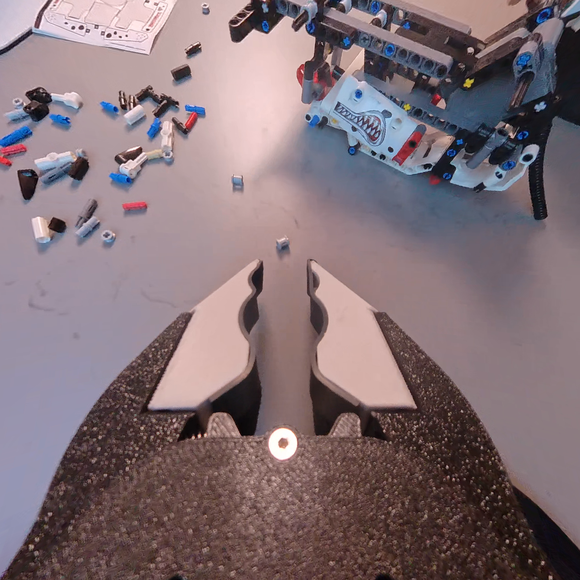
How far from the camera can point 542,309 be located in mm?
171

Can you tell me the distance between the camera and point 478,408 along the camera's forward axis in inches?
5.92

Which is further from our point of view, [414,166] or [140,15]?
[140,15]

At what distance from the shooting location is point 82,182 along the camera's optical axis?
182 millimetres

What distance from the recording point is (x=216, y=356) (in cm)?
7.7

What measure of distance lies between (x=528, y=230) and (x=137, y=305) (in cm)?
29.2

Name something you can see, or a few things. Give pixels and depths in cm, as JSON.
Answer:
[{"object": "sticker sheet", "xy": [104, 23], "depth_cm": 22.5}, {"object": "small grey bush", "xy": [283, 244], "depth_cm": 17.3}, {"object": "grey table", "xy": [409, 313], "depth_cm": 16.6}]

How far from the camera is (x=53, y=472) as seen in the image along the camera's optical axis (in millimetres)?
128

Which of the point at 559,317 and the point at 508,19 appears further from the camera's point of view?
the point at 508,19

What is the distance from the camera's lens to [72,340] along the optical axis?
15.0cm

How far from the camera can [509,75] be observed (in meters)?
0.130

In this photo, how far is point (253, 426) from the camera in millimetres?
141

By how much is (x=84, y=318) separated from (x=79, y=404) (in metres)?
0.051

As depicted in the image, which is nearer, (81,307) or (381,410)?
(381,410)

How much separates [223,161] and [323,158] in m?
0.081

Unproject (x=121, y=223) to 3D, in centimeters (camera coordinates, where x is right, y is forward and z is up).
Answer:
(-12.1, 17.5, 4.8)

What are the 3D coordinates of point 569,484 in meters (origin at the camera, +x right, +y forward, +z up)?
(0.161, 0.140, -0.112)

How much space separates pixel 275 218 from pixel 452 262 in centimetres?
13.5
